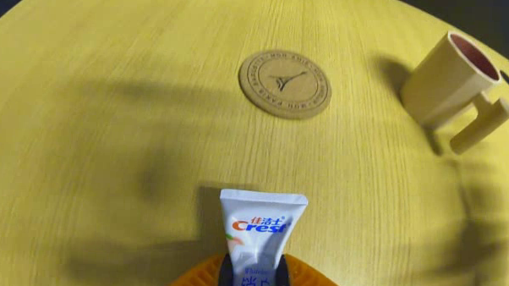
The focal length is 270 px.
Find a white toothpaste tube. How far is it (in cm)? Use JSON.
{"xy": [260, 212], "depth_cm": 14.1}
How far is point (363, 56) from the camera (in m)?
0.310
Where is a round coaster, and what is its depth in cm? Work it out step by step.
Location: (282, 79)
Opposite edges: (238, 74), (330, 93)
Apparent span = √((330 - 238)² + (93 - 74)²) = 94 px
True span ≈ 9.2 cm
Distance = focal length × true span / apparent span = 270 × 9.2 / 94 = 26.4 cm
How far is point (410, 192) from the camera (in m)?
0.222
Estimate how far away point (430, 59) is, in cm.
22.7
